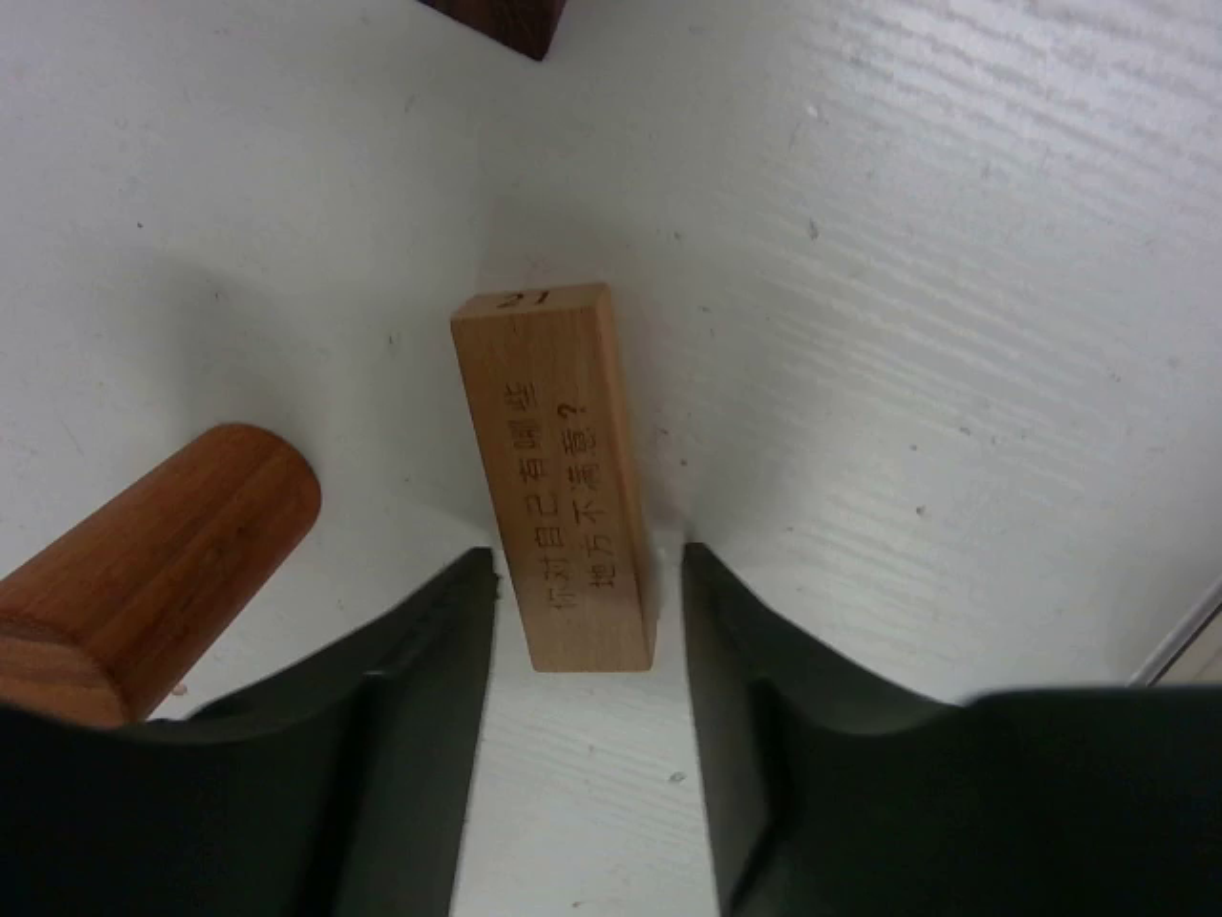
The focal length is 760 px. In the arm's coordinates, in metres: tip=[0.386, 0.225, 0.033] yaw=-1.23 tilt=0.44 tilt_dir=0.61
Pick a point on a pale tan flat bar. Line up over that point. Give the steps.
Pale tan flat bar: at (552, 497)
Where the gripper would land: (588, 561)
Offset right in the image: about -0.004 m
Offset up in the image: about 0.018 m
Image right, in the arm's axes = (cos(yaw), sin(yaw)) = (cos(-1.23), sin(-1.23)) = (0.334, -0.942)
Image up, in the arm's axes = (-sin(yaw), cos(yaw)) = (0.942, 0.334)
Move = offset right * image right + offset up * image up = -0.004 * (0.334, -0.942) + 0.018 * (0.942, 0.334) = (0.016, 0.010) m
Target = tip + move = (0.386, 0.225) + (0.016, 0.010) = (0.402, 0.235) m
Length of the move = sqrt(0.016^2 + 0.010^2) = 0.019 m
Lined up already (within 0.02 m)? 0.019 < 0.02, so yes
